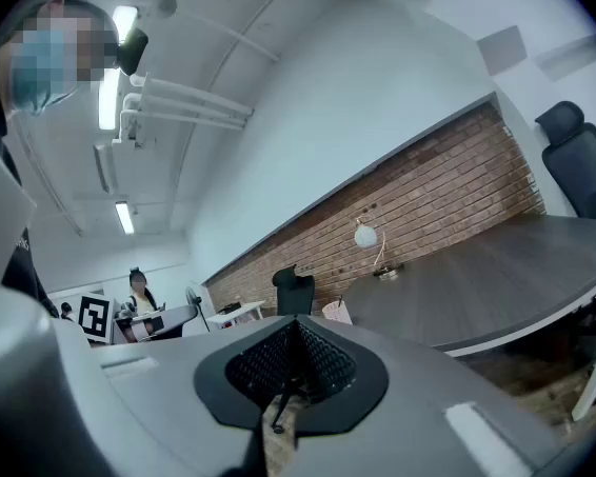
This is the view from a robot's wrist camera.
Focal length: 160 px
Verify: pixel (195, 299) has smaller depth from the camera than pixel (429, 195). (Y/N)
N
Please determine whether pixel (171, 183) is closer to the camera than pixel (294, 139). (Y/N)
N
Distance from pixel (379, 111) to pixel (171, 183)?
~315.2 cm
